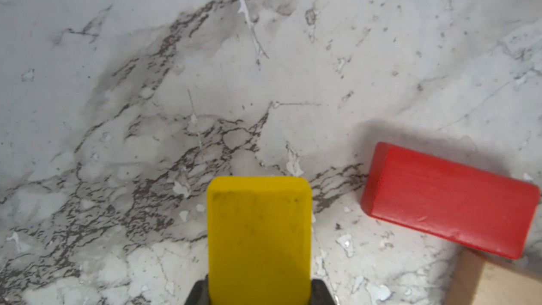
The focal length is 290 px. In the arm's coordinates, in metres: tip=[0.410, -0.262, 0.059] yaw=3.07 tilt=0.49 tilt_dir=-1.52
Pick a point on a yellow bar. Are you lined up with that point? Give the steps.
Yellow bar: pixel (257, 208)
Where the gripper would land: (251, 291)
Offset right in the image ≈ 0.003 m
Offset up in the image ≈ 0.028 m
Image right, in the arm's axes = (cos(yaw), sin(yaw)) = (cos(3.07), sin(3.07)) = (-0.997, 0.072)
Image up, in the arm's axes = (-sin(yaw), cos(yaw)) = (-0.072, -0.997)
Move = offset right * image right + offset up * image up = 0.003 * (-0.997, 0.072) + 0.028 * (-0.072, -0.997) = (-0.005, -0.028) m
Goal = tip + move = (0.410, -0.262) + (-0.005, -0.028) = (0.405, -0.290) m
Length of the move = sqrt((-0.005)^2 + (-0.028)^2) = 0.028 m
Lined up (within 0.02 m)? 0.028 >= 0.02, so no
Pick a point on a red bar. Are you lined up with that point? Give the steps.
Red bar: pixel (472, 206)
Where the gripper would land: (251, 291)
Offset right in the image ≈ 0.087 m
Offset up in the image ≈ 0.021 m
Image right, in the arm's axes = (cos(yaw), sin(yaw)) = (cos(3.07), sin(3.07)) = (-0.997, 0.072)
Image up, in the arm's axes = (-sin(yaw), cos(yaw)) = (-0.072, -0.997)
Move = offset right * image right + offset up * image up = 0.087 * (-0.997, 0.072) + 0.021 * (-0.072, -0.997) = (-0.088, -0.015) m
Goal = tip + move = (0.410, -0.262) + (-0.088, -0.015) = (0.322, -0.277) m
Length of the move = sqrt((-0.088)^2 + (-0.015)^2) = 0.089 m
Lined up (within 0.02 m)? 0.089 >= 0.02, so no
